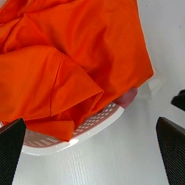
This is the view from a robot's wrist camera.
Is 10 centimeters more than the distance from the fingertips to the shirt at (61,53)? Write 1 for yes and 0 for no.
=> 0
